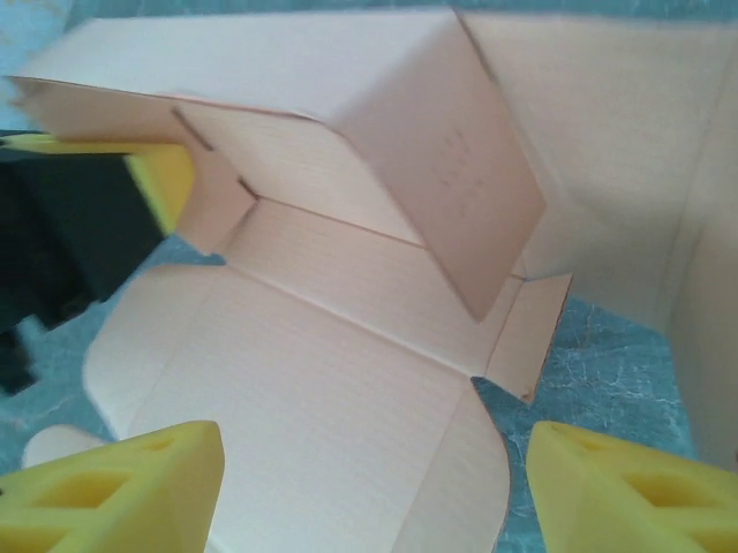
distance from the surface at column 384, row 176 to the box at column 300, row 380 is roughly one hundred thirty-three millimetres
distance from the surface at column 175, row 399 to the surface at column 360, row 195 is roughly one hundred twenty-five millimetres
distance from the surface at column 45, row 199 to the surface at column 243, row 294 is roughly eighty-eight millimetres
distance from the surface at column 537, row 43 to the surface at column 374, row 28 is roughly twenty-nine millimetres
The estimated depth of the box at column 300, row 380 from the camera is one hundred eighty-four millimetres.
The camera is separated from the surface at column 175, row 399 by two hundred two millimetres.
